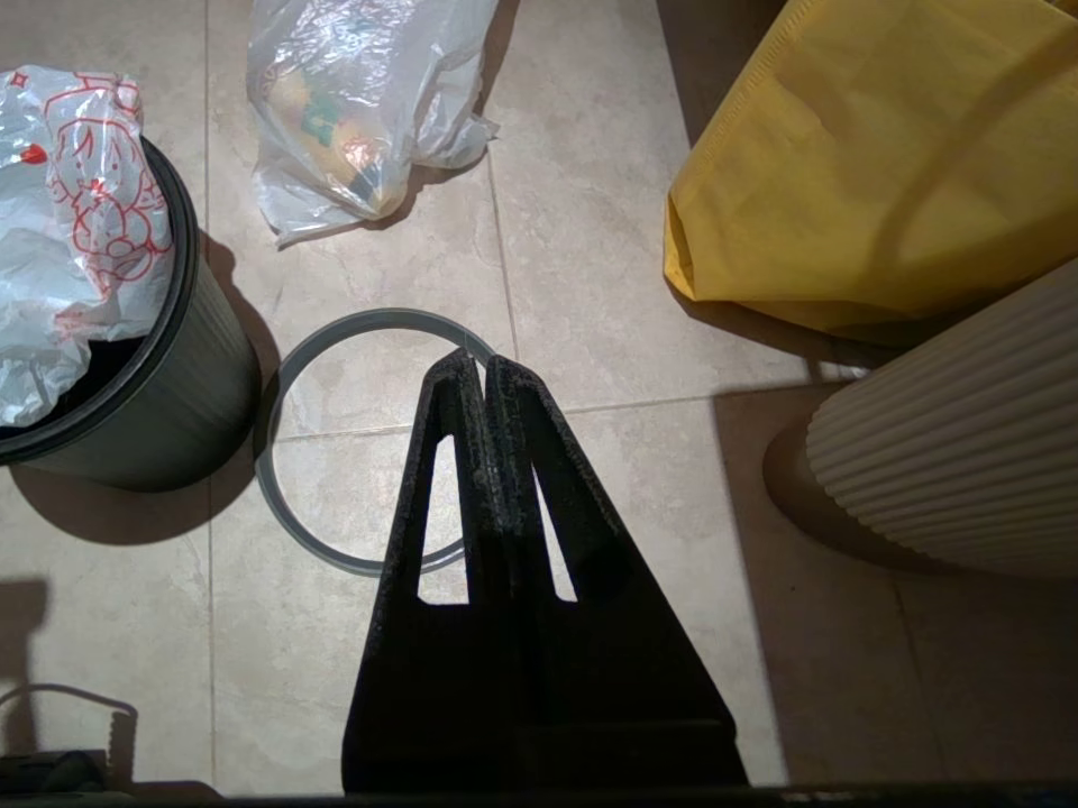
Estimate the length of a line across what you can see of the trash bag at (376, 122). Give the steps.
Real size: about 23.0 cm
Edges: (258, 122), (490, 122)
Size in the image = 490 - 258 = 232 px
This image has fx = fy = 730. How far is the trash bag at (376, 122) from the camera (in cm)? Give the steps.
Distance from the camera = focal length * real size / size in the image = 730 * 23.0 / 232 = 72.4 cm
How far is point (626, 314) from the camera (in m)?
0.703
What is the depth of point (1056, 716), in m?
0.591
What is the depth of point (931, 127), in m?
0.448
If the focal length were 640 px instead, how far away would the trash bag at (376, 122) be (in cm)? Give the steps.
Distance from the camera = focal length * real size / size in the image = 640 * 23.0 / 232 = 63.4 cm
